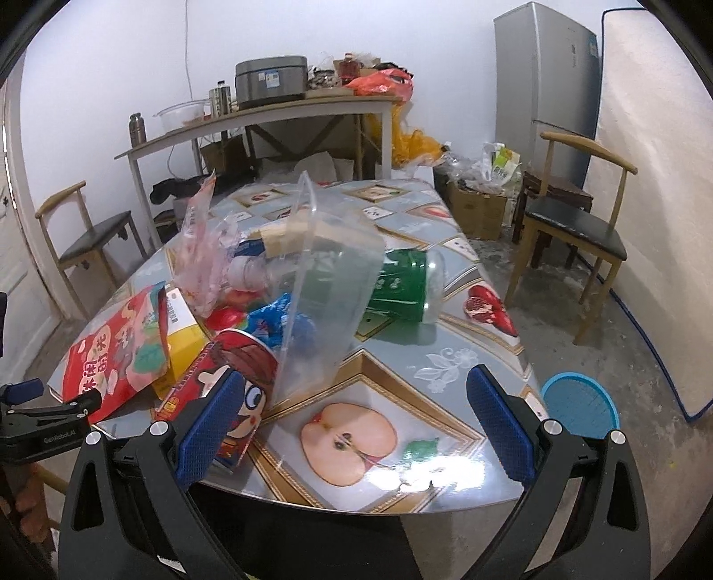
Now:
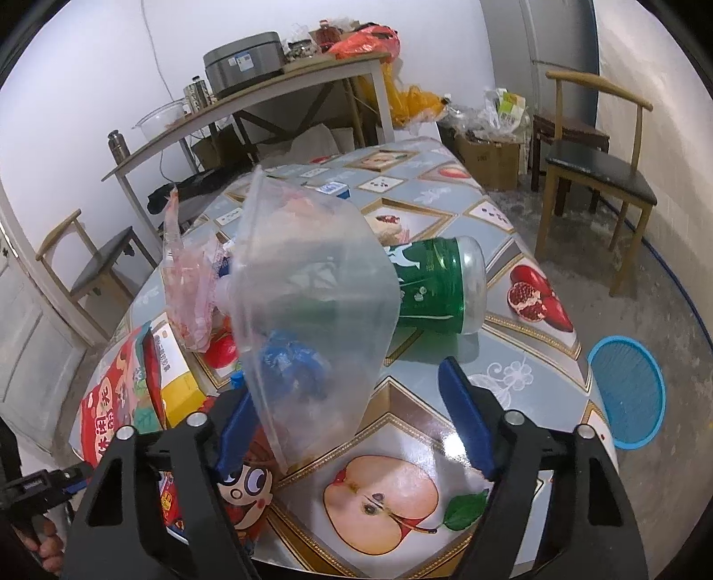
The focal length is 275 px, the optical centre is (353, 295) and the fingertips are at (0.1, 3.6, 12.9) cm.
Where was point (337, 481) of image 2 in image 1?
[313, 421]
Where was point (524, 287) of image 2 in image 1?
[479, 300]
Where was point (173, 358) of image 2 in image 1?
[181, 314]
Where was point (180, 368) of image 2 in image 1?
[187, 321]
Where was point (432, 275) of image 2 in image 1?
[406, 270]
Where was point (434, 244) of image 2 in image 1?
[409, 252]
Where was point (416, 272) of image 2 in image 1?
[394, 267]
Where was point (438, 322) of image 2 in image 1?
[404, 307]
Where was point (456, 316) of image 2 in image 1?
[418, 304]
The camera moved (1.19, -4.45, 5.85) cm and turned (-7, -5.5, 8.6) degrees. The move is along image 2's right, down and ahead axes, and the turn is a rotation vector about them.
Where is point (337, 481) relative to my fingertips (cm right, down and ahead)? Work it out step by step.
Match in image 1: (313, 421)
Lens distortion: too large to triangulate
Depth by eye ≈ 14.6 cm
Right of the camera ≈ -1.0 cm
Down from the camera ≈ 11.9 cm
Offset = (right, down, depth) - fingertips = (-1.0, 11.9, 14.6) - (0.1, 3.6, 12.9) = (-1.1, 8.3, 1.7) cm
Would closing now pinch that exact spot? no
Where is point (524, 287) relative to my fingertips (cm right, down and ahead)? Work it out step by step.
Match in image 1: (479, 300)
Lens distortion: significant, but it mostly cancels in the depth
Without the rotation = (479, 300) rotated by (7, 5.5, -8.6) degrees = (511, 244)
Shift in y = 244 - 287 = -43 px
Pixels from centre = 244 - 295 = -51 px
Depth = (focal length × move down - pixels from centre × move ahead) / shift = (275 × (-4.45) - (-51) × 5.85) / (-43) = (-1223.75 - (-298.35)) / (-43) = -925.4 / (-43) = 21.5 cm
Right of the camera ≈ 15.6 cm
Down from the camera ≈ -0.7 cm
Offset = (right, down, depth) - fingertips = (15.6, -0.7, 21.5) - (0.1, 3.6, 12.9) = (15.5, -4.3, 8.6) cm
Would closing now pinch that exact spot? no
